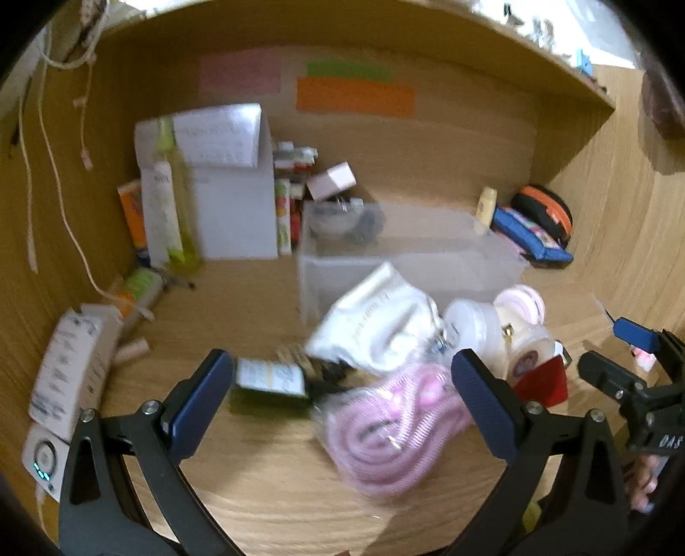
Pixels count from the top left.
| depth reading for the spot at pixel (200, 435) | 67 mm |
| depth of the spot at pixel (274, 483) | 129 mm |
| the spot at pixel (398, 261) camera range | 229 mm |
